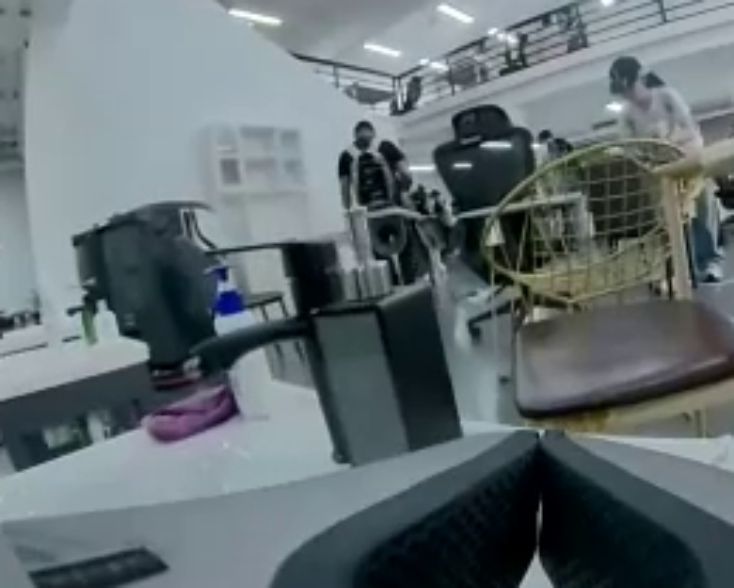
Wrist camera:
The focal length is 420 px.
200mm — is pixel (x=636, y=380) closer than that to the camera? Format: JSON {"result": false}
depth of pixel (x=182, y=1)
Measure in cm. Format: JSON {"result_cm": 369.9}
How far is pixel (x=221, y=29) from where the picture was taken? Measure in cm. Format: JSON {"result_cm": 402.9}
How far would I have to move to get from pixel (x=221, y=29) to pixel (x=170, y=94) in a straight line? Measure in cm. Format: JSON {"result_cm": 95.2}
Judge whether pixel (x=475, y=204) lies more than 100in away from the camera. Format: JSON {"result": false}
